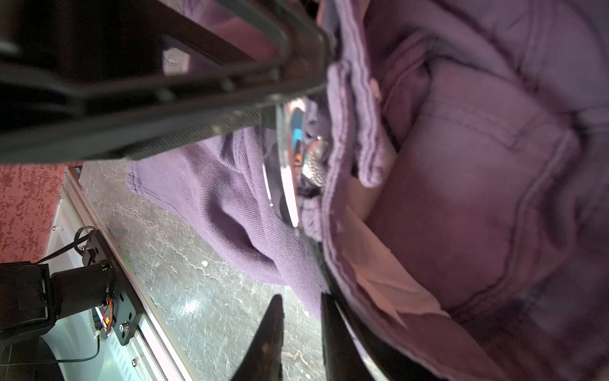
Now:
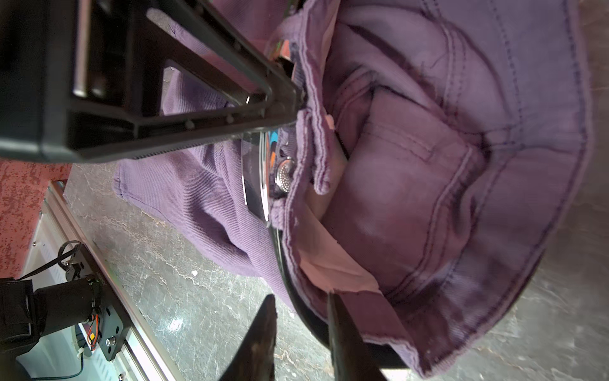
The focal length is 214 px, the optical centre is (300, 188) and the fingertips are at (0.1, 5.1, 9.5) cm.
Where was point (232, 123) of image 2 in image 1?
[232, 91]
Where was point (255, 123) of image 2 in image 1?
[267, 90]
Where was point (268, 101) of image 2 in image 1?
[282, 55]
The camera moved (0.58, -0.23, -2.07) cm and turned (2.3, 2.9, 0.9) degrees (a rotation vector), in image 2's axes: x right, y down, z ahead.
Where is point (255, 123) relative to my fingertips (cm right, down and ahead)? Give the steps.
In image 1: (267, 90)
Lens distortion: small
Corrected for the turn = (267, 90) rotated by (-2.3, -2.9, -0.9) degrees = (255, 100)
Parallax in y = 100 − 123 = -23 px
Pixels from centre = 100 − 188 = -88 px
Depth = (focal length × move down − pixels from centre × move ahead) ÷ parallax = (214 × (-0.23) − (-88) × (-2.07)) ÷ (-23) = (-49.22 − 182.16) ÷ (-23) = -231.38 ÷ (-23) = 10.1 cm
Right of the camera ≈ -2.1 cm
Down from the camera ≈ -2.8 cm
From the fingertips = (right, down, depth) − fingertips = (-2.1, -2.8, 10.1) − (0.1, 5.1, 9.5) = (-2.2, -7.9, 0.6) cm
Between the fingers? no
